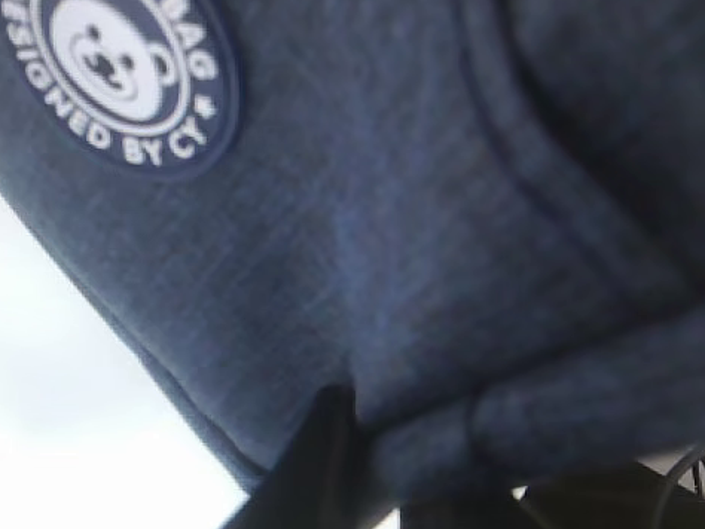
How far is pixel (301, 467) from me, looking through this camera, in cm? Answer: 9.1 centimetres
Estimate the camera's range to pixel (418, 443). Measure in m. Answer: 0.095 metres
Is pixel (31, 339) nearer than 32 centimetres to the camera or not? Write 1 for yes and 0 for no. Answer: 1
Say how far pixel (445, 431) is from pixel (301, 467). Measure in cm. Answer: 1.9 centimetres
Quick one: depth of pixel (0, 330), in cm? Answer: 14.1 centimetres
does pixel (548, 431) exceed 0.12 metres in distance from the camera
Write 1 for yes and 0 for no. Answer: 0
